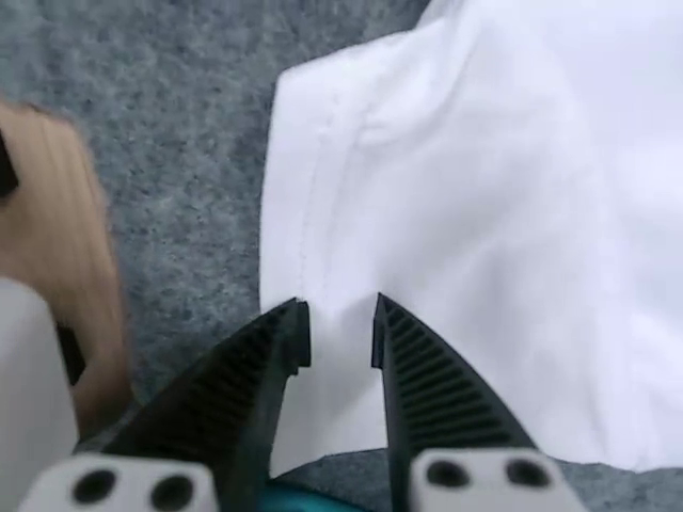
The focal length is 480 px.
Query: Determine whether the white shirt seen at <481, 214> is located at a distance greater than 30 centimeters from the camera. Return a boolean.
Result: False
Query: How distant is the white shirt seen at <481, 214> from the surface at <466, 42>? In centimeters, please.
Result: 3.9 centimeters
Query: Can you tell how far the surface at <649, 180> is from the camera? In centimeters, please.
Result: 11.5 centimeters
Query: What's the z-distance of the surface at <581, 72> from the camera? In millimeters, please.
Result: 104 millimeters
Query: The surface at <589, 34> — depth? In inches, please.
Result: 3.9 inches
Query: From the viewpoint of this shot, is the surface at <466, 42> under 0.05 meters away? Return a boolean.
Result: False
